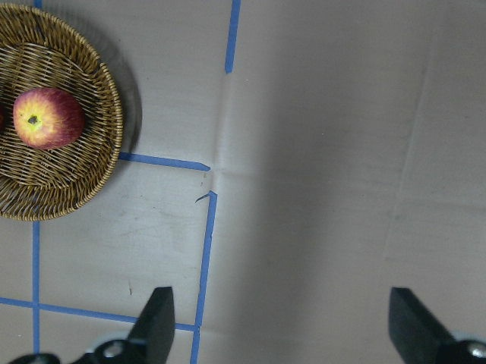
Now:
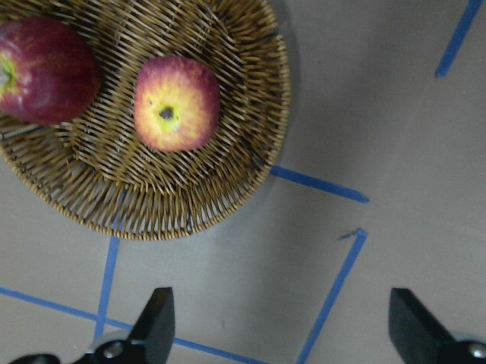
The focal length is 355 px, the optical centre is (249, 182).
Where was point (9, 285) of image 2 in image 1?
out of view
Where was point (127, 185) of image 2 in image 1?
[36, 187]
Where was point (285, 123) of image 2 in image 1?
[119, 117]
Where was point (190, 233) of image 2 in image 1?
[76, 208]
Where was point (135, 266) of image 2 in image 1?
[58, 257]
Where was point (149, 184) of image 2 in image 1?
[51, 183]
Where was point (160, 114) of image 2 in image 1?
[28, 121]
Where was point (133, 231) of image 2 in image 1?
[37, 215]
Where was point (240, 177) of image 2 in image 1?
[105, 162]
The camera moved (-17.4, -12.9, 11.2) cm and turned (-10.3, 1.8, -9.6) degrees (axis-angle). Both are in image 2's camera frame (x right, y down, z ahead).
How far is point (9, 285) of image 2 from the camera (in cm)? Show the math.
Same point in image 1: out of view, so can't triangulate
Depth by eye ≈ 42.4 cm
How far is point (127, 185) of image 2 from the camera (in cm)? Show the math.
Same point in image 1: (36, 187)
Lens distortion: small
Without the rotation = (36, 187) rotated by (10.3, -1.8, 9.6) degrees = (23, 84)
Disparity in x = 23 - 127 = -104 px
Pixels from centre = 23 - 249 = -226 px
Depth = (focal length × move right - pixels from centre × move ahead) / disparity = (355 × (-17.4) - (-226) × 11.2) / (-104) = (-6177 - (-2531.2)) / (-104) = -3645.8 / (-104) = 35.1 cm
